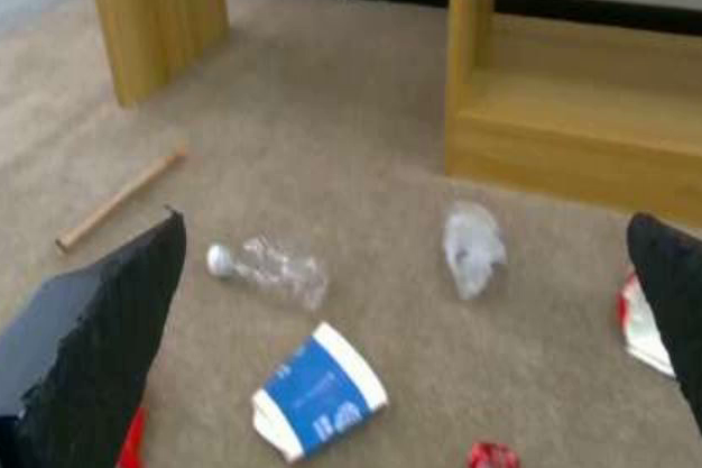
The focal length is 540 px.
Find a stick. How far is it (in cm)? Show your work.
Position in the image: (67, 240)
Endpoints: (58, 248), (184, 145)
Size in pixels = sqrt((184 - 58)**2 + (248 - 145)**2) = 163 px
Physical size ~ 25.6 cm
Distance from the camera = focal length * physical size / size in pixels = 540 * 25.6 / 163 = 84.8 cm
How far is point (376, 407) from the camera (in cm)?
56.9
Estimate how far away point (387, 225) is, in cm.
81.7
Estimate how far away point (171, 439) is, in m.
0.579
